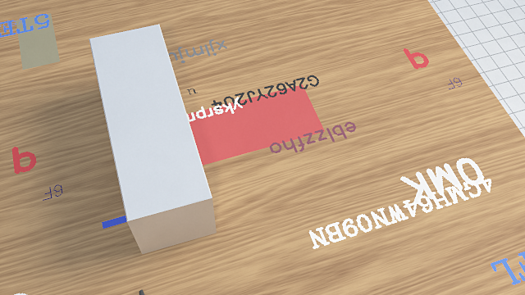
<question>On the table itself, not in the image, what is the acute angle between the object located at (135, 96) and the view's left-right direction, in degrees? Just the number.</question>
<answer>72</answer>
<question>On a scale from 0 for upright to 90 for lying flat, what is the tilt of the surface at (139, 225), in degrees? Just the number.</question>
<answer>0</answer>
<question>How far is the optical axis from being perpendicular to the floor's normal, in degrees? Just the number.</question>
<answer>58</answer>
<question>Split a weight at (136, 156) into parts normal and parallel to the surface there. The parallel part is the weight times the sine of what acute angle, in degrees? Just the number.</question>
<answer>0</answer>
